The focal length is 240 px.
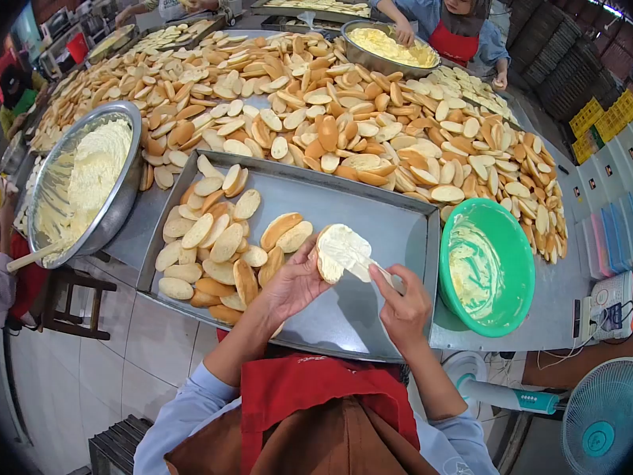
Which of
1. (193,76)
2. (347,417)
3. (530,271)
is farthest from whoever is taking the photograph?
(193,76)

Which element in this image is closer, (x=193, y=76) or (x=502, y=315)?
(x=502, y=315)

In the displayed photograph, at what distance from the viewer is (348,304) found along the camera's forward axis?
489 millimetres

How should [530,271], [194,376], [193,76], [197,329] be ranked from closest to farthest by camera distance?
[194,376] → [530,271] → [193,76] → [197,329]

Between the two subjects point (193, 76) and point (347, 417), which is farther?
point (193, 76)

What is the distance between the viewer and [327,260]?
33.1cm

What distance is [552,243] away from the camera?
1.772 feet

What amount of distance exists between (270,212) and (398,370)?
46.3 centimetres

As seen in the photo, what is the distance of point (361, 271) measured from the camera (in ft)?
1.120

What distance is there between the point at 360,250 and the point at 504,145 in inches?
27.67

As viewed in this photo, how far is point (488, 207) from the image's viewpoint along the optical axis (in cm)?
48.8

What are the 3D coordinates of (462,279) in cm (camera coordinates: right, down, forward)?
(32.8, 9.7, 47.4)

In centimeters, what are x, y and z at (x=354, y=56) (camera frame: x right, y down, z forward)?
(12.8, -63.1, 67.2)

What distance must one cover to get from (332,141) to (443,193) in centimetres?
29.9

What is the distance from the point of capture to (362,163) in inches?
21.67

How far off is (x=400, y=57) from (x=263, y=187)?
2.109 feet

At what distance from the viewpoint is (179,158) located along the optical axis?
525 mm

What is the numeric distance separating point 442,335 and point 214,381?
48.6 cm

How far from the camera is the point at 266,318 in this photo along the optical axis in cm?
33.9

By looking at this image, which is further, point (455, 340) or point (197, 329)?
point (197, 329)

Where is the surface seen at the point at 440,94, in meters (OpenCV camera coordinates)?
(0.403, -0.469, 0.623)

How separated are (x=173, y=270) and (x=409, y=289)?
44.1 centimetres

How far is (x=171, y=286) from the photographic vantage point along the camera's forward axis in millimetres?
430
